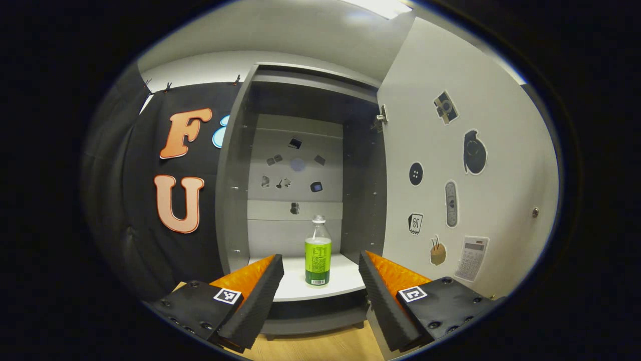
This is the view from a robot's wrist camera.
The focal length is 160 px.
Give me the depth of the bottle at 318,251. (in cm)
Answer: 31.5 centimeters
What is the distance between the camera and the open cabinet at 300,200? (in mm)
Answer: 567 millimeters
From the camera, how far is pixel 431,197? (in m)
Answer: 0.233 meters
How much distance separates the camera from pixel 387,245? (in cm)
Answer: 33.5 centimeters
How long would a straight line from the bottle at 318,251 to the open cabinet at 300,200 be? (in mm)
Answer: 277 millimeters
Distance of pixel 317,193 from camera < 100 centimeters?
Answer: yep
